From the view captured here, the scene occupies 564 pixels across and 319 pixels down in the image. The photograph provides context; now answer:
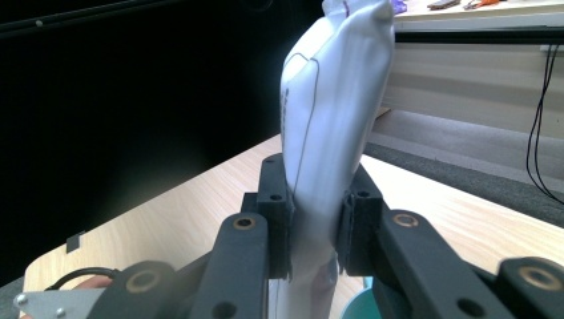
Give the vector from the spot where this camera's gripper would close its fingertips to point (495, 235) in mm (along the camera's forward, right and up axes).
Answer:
(254, 264, -92)

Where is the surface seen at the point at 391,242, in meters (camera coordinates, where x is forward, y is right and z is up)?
(0.066, 0.025, -0.019)

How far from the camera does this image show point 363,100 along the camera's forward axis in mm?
68

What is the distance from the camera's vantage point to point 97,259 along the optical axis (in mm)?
476

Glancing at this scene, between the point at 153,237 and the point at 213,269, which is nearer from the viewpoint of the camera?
the point at 213,269

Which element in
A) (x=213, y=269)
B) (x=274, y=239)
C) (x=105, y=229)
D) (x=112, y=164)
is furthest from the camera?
(x=112, y=164)

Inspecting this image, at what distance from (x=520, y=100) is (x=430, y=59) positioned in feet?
1.376

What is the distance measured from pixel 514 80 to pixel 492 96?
103 millimetres

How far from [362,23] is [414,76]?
164.9 cm

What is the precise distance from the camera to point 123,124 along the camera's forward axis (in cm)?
115.3

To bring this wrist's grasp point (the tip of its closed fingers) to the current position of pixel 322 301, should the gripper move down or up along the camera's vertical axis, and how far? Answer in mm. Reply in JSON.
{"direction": "down", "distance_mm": 39}

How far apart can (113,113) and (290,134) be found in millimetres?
1249

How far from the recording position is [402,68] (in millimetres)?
1539

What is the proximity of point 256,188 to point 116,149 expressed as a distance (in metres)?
0.873

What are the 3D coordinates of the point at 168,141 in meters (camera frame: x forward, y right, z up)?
(1.275, -0.500, 0.077)

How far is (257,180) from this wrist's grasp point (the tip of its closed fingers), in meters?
0.478

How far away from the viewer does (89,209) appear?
1183 millimetres

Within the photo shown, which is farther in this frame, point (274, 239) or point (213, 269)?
point (274, 239)

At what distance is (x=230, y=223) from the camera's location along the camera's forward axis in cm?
7.1

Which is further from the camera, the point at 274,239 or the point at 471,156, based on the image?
the point at 471,156

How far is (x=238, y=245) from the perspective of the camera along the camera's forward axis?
0.063 metres

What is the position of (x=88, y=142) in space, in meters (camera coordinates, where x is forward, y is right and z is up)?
(1.106, -0.743, 0.062)

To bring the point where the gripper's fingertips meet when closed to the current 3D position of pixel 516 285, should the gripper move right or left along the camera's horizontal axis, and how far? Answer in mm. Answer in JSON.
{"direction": "right", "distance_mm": 34}

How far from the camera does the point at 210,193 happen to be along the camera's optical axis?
0.578 m

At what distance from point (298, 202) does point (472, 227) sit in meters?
0.400

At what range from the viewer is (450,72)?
1361 mm

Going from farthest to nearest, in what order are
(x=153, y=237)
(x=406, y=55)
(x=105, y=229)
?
1. (x=406, y=55)
2. (x=105, y=229)
3. (x=153, y=237)
